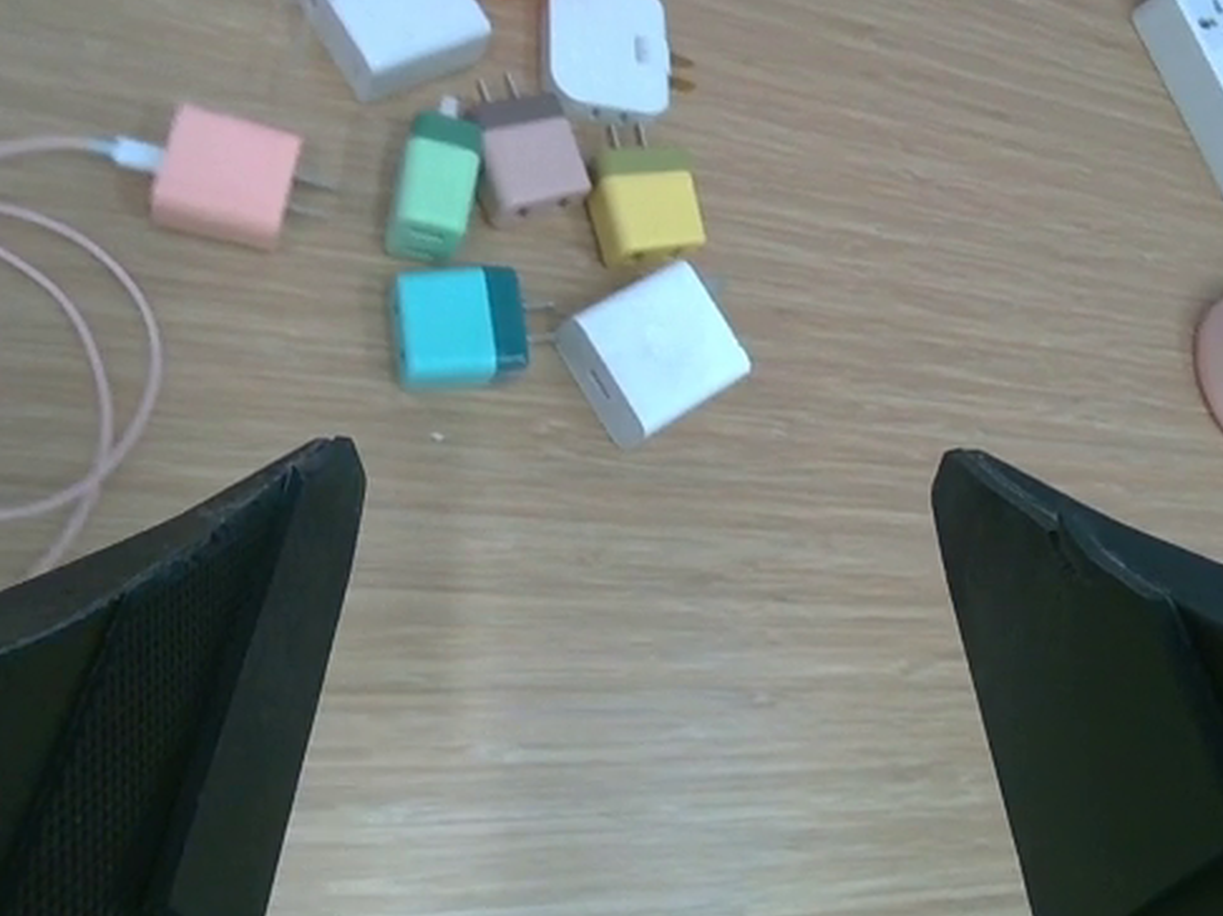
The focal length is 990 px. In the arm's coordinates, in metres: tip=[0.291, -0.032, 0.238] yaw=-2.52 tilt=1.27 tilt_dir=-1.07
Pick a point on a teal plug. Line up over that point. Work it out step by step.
Teal plug: pixel (434, 192)
Spot straight below the gripper: (413, 617)
Gap right in the picture: about -0.012 m (measured parallel to the ground, though from here the point appears right of the landing spot)
Gap up in the picture: about 0.141 m
Picture right, in the arm's axes = (cos(yaw), sin(yaw)) = (cos(-2.52), sin(-2.52)) = (-0.813, -0.582)
Picture up, in the arm's axes = (-sin(yaw), cos(yaw)) = (0.582, -0.813)
Move = gap right * picture right + gap up * picture up = -0.012 * (-0.813, -0.582) + 0.141 * (0.582, -0.813) = (0.092, -0.108) m
New position = tip + move = (0.291, -0.032) + (0.092, -0.108) = (0.383, -0.140) m
Distance to move = sqrt(0.092^2 + (-0.108)^2) = 0.142 m
Lined up before moving (within 0.02 m)? 0.142 >= 0.02, so no
